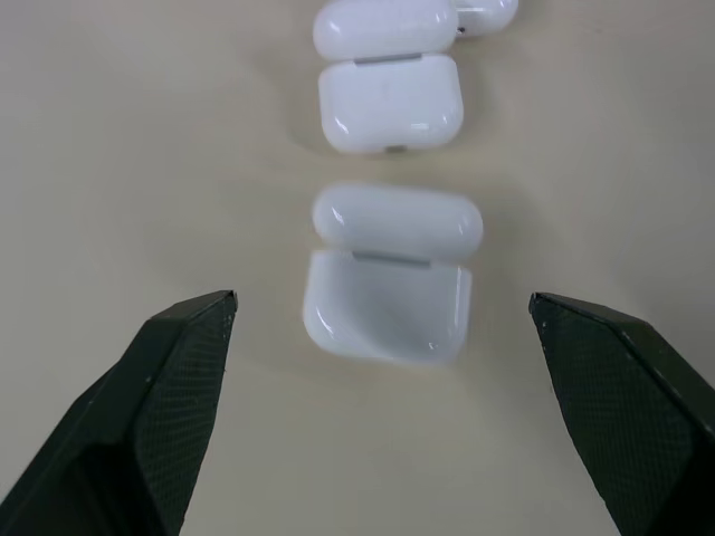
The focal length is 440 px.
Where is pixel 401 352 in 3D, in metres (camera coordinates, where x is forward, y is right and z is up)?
(0.116, 0.012, -0.022)

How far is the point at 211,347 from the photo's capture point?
0.084 m

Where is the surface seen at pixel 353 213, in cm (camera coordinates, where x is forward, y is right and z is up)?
(12.4, -0.1, 1.6)

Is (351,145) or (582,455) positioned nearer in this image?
(582,455)

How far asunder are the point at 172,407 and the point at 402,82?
0.366ft

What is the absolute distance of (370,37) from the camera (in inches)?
5.29

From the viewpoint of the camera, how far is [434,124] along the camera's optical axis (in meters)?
0.134

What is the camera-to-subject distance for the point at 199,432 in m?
0.078

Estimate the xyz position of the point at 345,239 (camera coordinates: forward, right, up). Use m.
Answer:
(0.125, -0.003, 0.008)

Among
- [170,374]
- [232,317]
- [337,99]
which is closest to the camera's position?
[170,374]

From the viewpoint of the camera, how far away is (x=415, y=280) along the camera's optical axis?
0.395ft

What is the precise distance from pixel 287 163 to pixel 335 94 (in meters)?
0.028

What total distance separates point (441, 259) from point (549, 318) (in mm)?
38

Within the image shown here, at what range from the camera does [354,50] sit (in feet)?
0.449

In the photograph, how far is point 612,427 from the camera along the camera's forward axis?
73 millimetres

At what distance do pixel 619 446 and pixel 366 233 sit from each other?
3.02 inches

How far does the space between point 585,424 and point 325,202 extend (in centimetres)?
8.3

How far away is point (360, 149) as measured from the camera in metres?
0.140

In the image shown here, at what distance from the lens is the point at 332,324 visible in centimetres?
11.8

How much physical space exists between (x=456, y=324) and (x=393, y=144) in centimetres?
6.0

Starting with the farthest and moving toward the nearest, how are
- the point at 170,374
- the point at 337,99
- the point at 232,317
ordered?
1. the point at 337,99
2. the point at 232,317
3. the point at 170,374

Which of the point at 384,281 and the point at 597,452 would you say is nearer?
the point at 597,452

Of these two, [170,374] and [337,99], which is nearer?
[170,374]
